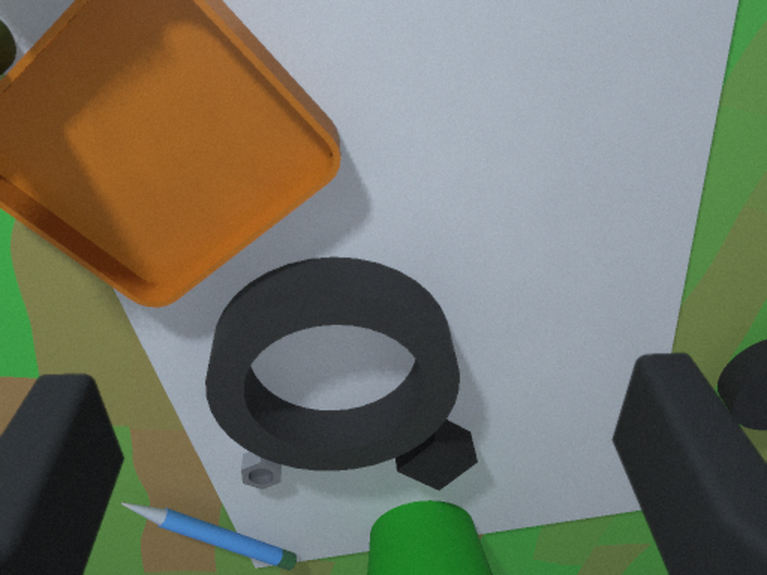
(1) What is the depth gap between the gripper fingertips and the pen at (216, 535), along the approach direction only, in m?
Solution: 0.136 metres
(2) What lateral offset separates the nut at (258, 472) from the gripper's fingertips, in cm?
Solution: 5.7 centimetres left
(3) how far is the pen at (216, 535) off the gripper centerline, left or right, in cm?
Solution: 8.5 centimetres left
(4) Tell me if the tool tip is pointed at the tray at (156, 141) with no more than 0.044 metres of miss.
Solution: No
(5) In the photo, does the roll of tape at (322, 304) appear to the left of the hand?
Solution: Yes
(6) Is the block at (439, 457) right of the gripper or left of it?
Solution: Right
